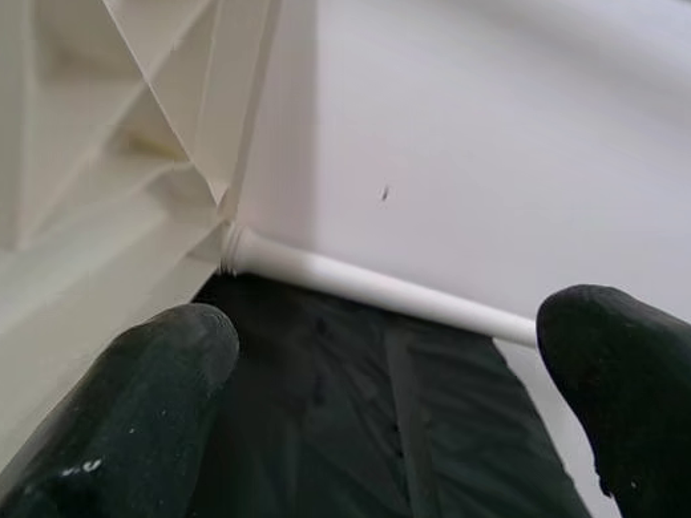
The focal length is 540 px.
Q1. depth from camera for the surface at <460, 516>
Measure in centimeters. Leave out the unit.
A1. 30.3

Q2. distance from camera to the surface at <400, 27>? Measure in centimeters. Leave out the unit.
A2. 44.9

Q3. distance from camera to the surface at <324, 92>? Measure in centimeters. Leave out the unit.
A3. 46.3

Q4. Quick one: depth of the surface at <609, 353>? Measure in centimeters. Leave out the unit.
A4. 8.1

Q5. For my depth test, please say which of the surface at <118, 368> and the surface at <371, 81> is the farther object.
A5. surface at <371, 81>

